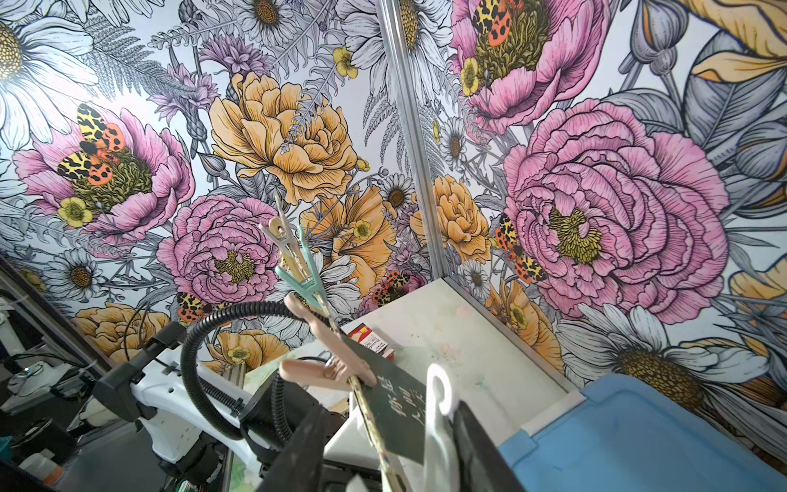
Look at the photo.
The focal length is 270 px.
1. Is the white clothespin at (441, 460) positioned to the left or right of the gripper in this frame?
Pretty sure it's right.
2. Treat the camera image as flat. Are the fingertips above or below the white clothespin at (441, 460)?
In the camera image, the fingertips are above the white clothespin at (441, 460).
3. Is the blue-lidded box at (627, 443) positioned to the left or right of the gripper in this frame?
Pretty sure it's right.
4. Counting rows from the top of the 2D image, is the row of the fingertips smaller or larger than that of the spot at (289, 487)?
The row number is smaller for the fingertips.
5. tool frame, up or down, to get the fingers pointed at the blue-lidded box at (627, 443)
Go down.
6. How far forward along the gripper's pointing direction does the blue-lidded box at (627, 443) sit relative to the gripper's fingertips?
Approximately 0.132 meters.
